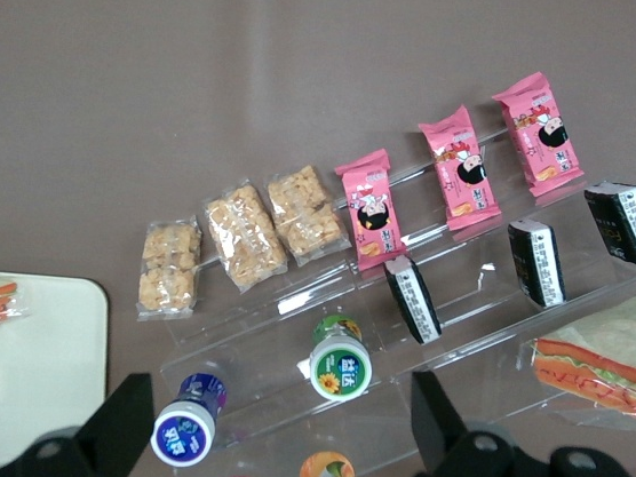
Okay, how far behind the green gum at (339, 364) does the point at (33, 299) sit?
16.3 centimeters.
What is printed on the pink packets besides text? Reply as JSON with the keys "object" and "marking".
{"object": "pink packets", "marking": "cartoon character with black hair"}
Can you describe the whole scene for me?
A clear stepped stand on a grey-brown surface holds rows of packaged items, including pale crispy-looking snacks in clear wrap, pink packets, black-and-white packages and small tubs with white lids. A wrapped sandwich is at the right, and part of a pale board or tray is at the left. Two dark gripper fingers reach in from the bottom edge.
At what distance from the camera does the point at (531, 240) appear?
40.0 centimeters.
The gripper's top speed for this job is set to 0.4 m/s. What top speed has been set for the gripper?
The gripper's top speed is set to 0.4 m/s.
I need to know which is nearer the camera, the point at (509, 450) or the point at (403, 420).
The point at (509, 450).
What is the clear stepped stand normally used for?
Displaying products
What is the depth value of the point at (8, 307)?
55.8 centimeters.
